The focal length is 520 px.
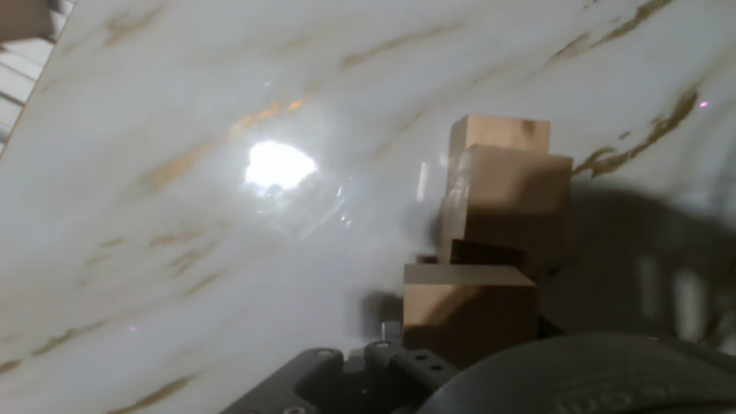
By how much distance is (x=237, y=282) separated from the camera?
1.132 ft

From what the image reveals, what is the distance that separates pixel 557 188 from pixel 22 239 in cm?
32.9

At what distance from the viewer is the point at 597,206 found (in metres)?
0.355

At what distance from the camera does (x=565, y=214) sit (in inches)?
9.94

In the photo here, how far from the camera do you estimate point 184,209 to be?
0.342 metres

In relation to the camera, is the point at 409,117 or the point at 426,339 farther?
the point at 409,117

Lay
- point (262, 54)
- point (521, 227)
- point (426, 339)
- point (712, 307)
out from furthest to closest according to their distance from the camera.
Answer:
point (712, 307) → point (262, 54) → point (521, 227) → point (426, 339)

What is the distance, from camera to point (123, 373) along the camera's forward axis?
1.129 ft

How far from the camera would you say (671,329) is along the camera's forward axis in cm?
36.1

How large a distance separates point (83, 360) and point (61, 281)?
54 mm

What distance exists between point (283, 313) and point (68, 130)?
0.598 feet

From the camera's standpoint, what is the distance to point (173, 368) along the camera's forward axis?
1.133ft

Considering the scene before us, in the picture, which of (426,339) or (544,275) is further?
(544,275)

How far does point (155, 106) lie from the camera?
33.8 cm

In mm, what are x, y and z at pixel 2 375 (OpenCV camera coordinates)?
(-245, 109, 340)

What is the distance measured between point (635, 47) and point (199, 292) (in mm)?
334

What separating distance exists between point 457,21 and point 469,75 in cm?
3.6

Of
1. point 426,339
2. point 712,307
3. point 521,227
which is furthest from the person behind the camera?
point 712,307

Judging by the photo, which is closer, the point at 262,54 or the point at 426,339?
the point at 426,339

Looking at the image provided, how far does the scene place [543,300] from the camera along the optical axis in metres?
0.356

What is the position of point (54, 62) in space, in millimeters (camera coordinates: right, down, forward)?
(-206, -94, 335)

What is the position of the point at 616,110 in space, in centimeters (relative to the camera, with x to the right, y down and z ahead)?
(16.3, -6.6, 35.3)

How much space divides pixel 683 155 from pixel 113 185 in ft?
1.251
